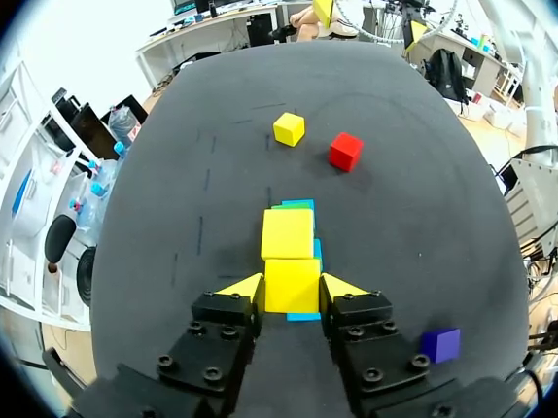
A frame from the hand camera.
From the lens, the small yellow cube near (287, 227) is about twelve centimetres away.
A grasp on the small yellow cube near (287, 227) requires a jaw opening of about three centimetres.
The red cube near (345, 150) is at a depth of twenty-three centimetres.
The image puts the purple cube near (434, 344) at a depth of twelve centimetres.
